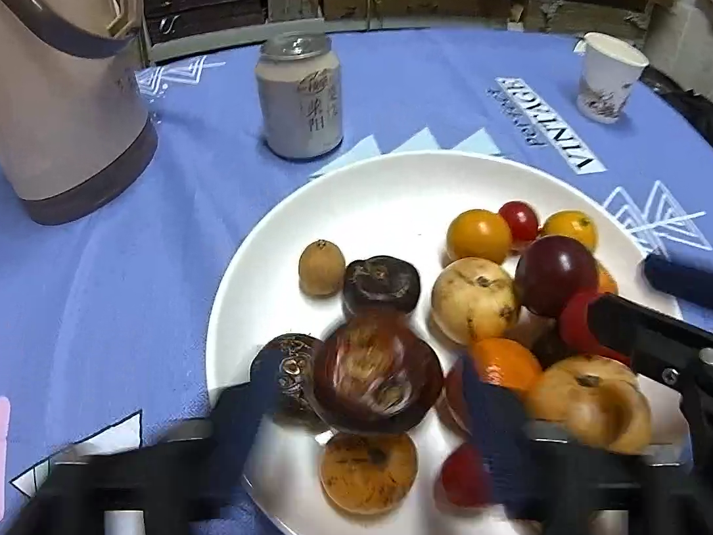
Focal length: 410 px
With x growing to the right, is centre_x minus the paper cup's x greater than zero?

no

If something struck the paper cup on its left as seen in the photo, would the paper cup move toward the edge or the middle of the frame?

the edge

